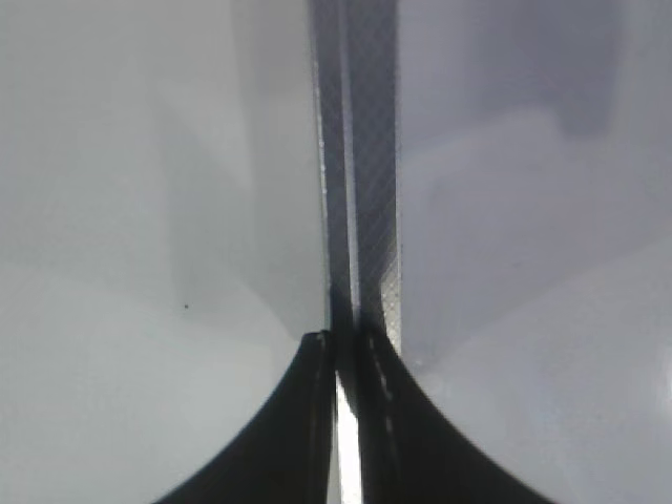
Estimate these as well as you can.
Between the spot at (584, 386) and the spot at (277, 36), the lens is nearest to the spot at (277, 36).
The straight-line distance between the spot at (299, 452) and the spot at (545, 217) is 3.4 inches.
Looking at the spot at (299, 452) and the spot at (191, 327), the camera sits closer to the spot at (299, 452).
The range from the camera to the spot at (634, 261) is 5.2 inches.
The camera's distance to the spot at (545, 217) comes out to 5.0 inches.
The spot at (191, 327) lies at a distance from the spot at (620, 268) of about 4.3 inches.
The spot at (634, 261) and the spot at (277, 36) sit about 4.0 inches from each other.
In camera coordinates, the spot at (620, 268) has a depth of 5.2 inches.
